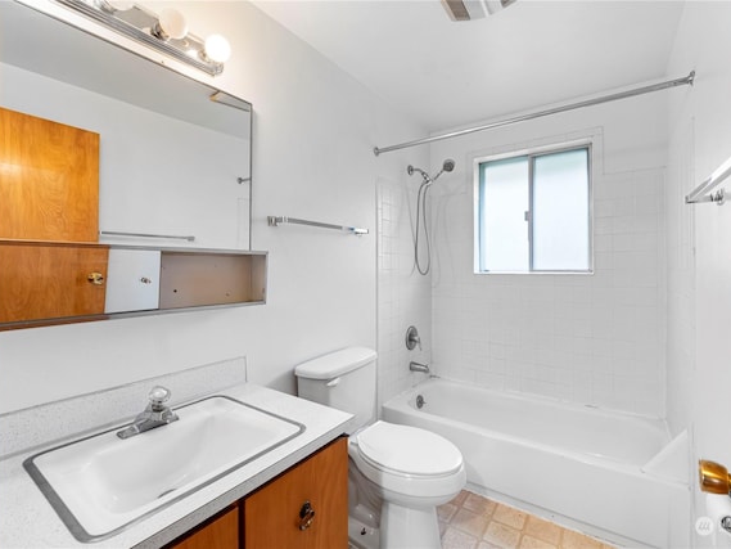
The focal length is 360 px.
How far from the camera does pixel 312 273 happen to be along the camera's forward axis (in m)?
1.81

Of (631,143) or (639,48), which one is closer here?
(639,48)

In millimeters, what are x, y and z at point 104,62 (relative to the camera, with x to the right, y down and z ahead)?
(-779, -635, 1097)

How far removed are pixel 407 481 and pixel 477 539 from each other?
65 cm

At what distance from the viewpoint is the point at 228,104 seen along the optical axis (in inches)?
55.2

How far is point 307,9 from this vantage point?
1.55m

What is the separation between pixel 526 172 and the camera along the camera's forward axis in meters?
2.60

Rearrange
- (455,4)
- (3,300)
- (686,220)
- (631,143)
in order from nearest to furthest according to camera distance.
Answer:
(3,300), (455,4), (686,220), (631,143)

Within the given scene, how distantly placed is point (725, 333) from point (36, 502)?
5.80 feet

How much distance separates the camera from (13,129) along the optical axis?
919 millimetres

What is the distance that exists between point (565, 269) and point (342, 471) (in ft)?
6.85

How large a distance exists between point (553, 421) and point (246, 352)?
79.9 inches

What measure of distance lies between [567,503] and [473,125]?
249 centimetres

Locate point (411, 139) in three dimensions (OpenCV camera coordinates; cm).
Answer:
(35, -102, 267)

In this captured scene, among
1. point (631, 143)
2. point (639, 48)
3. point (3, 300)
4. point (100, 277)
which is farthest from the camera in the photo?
point (631, 143)

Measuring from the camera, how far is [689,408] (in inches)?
56.0

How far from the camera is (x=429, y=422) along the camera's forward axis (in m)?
2.12

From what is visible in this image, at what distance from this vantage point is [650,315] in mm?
2067

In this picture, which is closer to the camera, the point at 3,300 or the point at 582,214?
the point at 3,300

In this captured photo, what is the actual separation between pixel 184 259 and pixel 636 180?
8.16 feet

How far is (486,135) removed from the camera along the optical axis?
262 centimetres

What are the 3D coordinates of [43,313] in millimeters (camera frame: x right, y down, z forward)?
(-802, 96, 919)

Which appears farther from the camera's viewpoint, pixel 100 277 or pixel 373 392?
pixel 373 392
